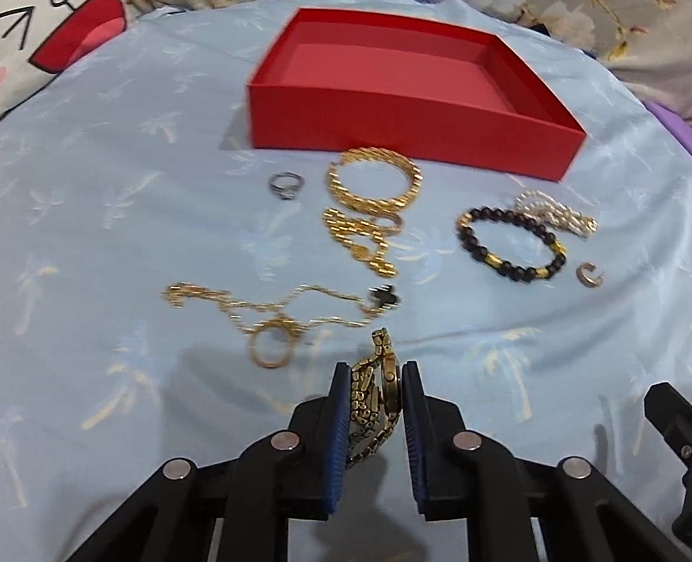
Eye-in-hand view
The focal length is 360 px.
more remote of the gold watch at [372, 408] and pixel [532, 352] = pixel [532, 352]
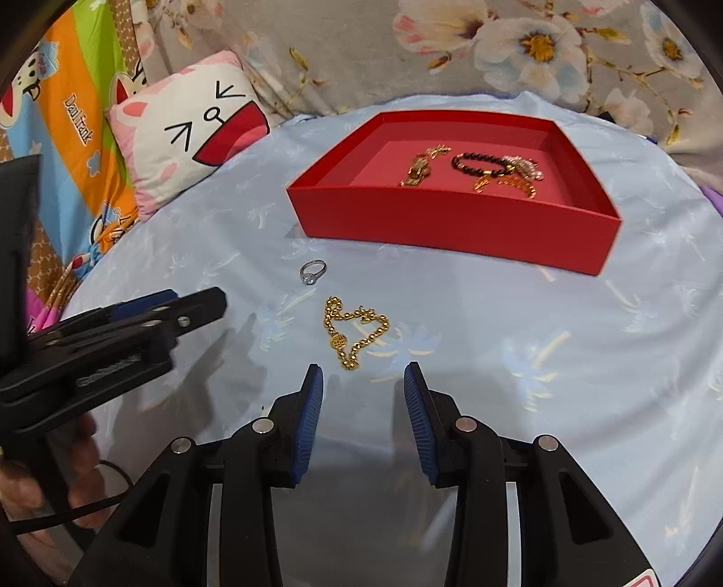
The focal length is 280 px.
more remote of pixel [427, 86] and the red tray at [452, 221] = pixel [427, 86]
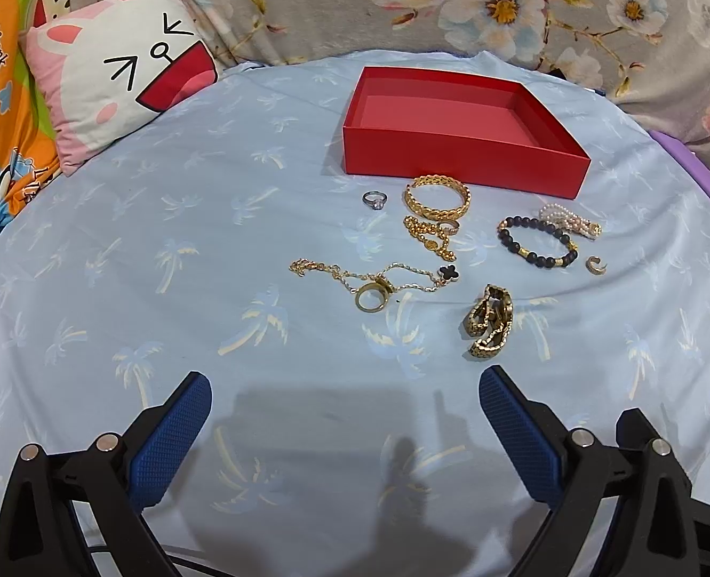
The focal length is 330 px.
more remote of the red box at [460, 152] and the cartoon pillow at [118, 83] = cartoon pillow
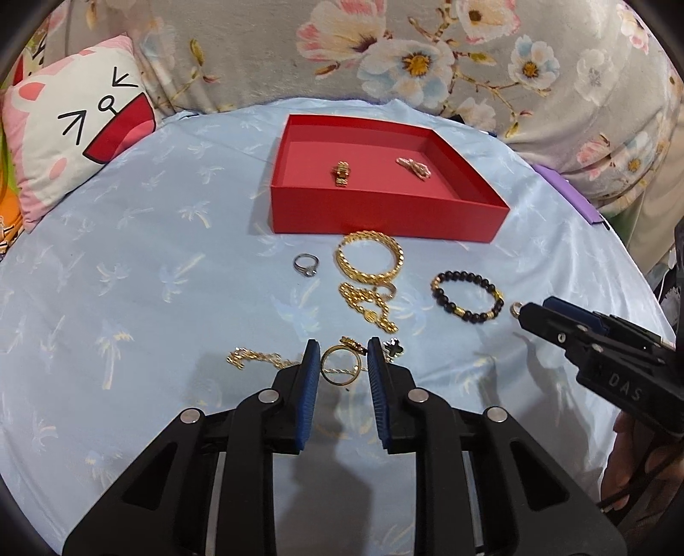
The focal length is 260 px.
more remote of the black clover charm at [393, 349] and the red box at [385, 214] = red box
